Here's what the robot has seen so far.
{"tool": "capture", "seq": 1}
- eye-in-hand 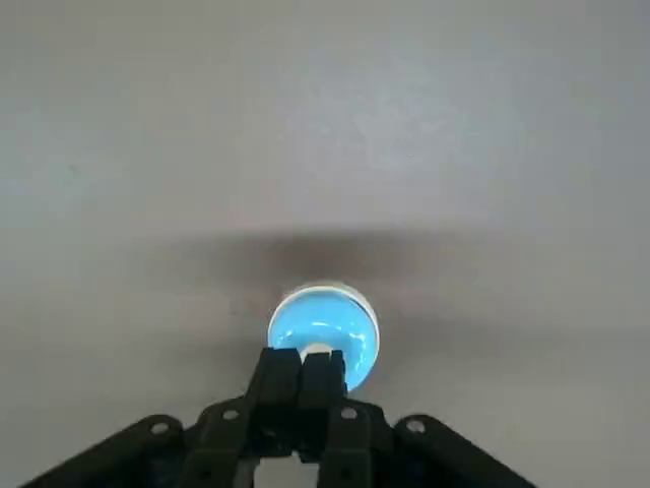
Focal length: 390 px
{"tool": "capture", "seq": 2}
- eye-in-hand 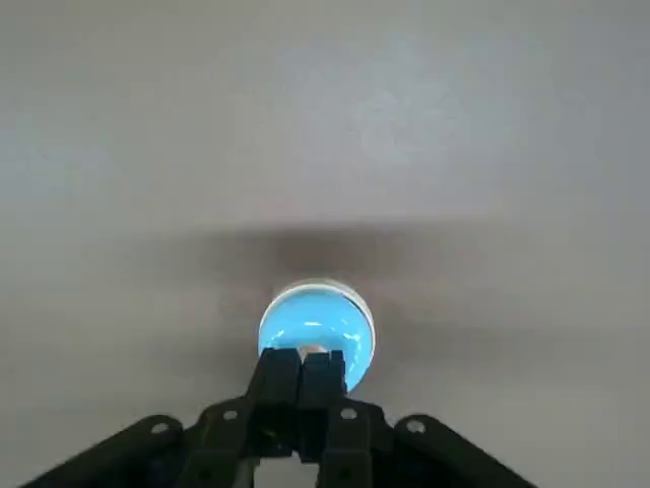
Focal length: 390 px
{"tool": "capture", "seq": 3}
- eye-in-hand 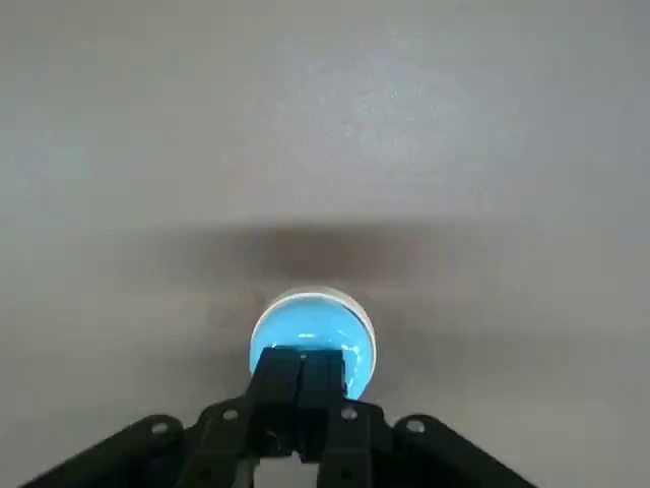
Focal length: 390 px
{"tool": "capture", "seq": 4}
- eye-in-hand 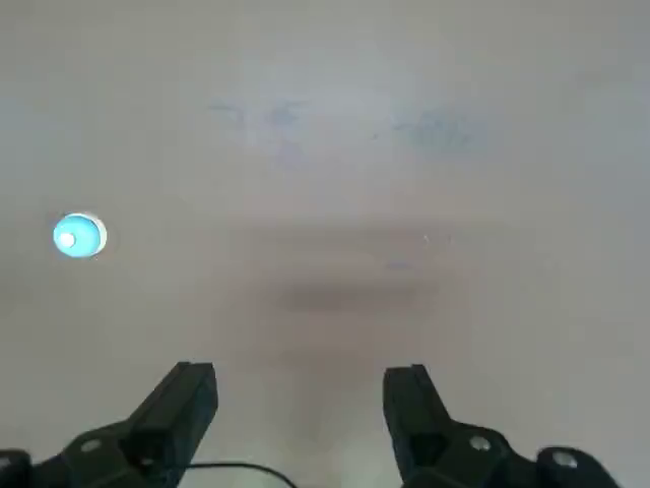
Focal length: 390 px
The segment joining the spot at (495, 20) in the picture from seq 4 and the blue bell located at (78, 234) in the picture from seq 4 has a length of 24 in.
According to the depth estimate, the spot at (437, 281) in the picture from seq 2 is 8 in from the camera.
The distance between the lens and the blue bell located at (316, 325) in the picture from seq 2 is 7 in.
